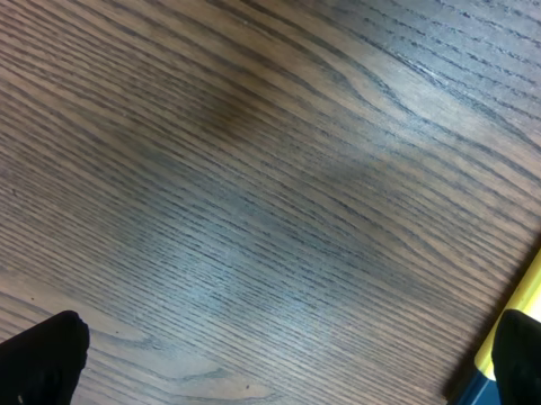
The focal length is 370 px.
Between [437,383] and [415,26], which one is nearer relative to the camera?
[415,26]

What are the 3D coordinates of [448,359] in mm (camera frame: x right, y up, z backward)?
(83, -74, -168)

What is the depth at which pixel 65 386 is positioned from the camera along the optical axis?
0.088 m

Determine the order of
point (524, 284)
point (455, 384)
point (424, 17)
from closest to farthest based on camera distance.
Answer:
point (424, 17) → point (524, 284) → point (455, 384)

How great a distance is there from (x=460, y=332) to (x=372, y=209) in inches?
2.88

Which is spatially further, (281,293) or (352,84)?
(281,293)

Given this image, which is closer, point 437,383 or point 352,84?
point 352,84

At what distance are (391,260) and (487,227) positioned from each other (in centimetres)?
4.0

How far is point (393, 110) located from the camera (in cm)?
13.3

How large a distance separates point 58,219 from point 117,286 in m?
0.041

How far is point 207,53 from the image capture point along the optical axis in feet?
0.440

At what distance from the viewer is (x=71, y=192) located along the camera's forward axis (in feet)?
0.528

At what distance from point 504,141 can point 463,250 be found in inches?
1.81

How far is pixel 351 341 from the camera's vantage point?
6.72 inches

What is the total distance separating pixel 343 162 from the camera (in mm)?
142

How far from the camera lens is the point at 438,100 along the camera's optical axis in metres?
0.130

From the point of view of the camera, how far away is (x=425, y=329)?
0.536 feet

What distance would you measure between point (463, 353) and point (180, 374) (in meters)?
0.140

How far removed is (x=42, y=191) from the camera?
16.3 cm

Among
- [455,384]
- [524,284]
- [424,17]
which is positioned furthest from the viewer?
[455,384]

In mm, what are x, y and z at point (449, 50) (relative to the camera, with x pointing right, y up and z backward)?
(62, 53, -124)

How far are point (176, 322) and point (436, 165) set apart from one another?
0.137 metres

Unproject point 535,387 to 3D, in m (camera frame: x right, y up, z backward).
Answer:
(0.055, -0.038, -0.073)
